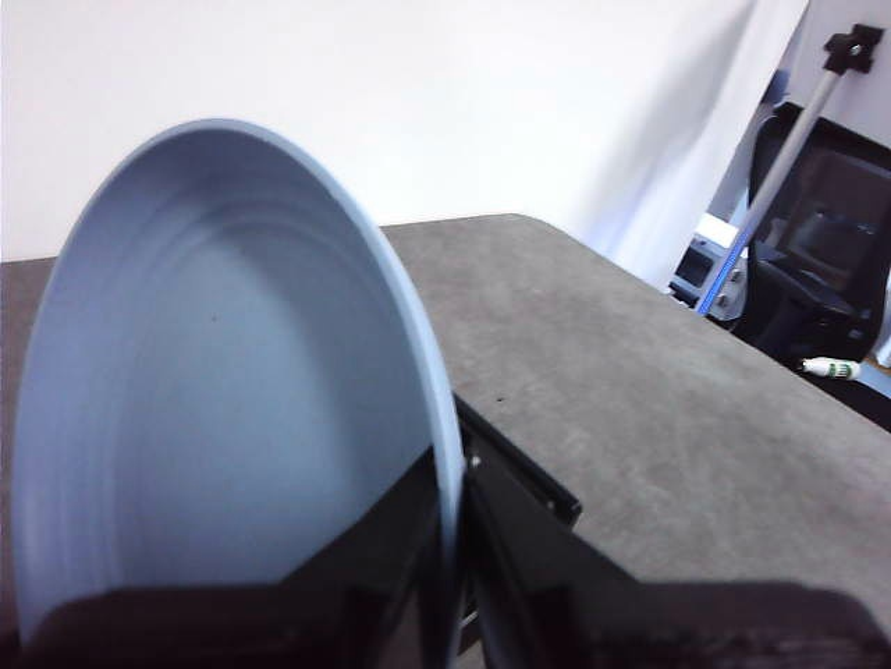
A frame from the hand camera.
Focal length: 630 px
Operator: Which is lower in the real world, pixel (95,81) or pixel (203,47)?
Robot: pixel (95,81)
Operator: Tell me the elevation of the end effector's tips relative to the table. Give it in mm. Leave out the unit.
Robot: 203
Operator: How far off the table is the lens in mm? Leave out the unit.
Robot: 293
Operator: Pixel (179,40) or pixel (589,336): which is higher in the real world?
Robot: pixel (179,40)
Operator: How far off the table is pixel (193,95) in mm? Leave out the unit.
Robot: 130
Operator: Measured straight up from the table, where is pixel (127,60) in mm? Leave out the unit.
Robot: 153
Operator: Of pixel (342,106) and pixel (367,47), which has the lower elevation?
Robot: pixel (342,106)
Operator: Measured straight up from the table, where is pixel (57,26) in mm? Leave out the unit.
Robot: 173
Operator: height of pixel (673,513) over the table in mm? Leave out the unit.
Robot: 0
